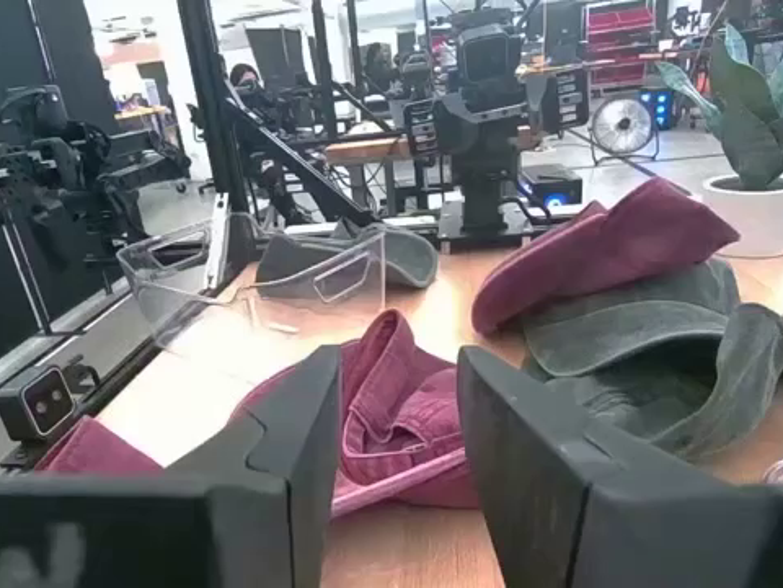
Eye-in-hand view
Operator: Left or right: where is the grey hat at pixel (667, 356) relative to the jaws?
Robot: right
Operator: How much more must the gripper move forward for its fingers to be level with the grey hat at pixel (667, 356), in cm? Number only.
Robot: 23.8
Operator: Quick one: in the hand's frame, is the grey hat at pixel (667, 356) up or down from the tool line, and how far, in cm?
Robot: 11.7 down
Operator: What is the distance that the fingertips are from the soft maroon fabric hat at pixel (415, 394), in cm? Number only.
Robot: 28.7
